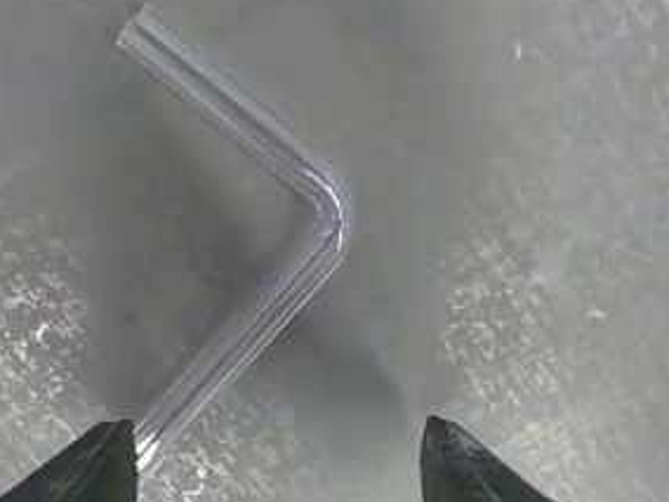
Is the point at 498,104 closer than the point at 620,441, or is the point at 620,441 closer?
the point at 498,104

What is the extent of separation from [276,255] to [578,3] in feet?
0.19

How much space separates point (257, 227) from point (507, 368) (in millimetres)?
48

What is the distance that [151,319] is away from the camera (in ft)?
0.48

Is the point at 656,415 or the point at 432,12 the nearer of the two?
the point at 432,12

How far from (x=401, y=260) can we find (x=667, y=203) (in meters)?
0.04

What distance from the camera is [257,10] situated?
0.13 meters

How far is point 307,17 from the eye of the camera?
135 millimetres

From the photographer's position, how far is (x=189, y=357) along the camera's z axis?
151mm

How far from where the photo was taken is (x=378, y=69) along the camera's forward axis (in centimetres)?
13.8

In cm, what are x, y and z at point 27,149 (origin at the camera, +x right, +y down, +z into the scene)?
(-4.7, -1.5, 13.8)

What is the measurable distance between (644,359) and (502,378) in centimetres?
2.4

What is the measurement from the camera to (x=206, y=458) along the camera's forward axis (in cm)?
15.7

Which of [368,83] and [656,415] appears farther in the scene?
[656,415]

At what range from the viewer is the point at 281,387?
154mm

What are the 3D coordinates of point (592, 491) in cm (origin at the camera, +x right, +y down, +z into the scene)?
(4.6, 4.3, 16.4)

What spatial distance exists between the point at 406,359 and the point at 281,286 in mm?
25

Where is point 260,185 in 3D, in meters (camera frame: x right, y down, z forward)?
(-0.012, -0.010, 0.142)

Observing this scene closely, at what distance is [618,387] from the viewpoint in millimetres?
158

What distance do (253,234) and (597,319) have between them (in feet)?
0.19

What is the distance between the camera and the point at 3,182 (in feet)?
0.46
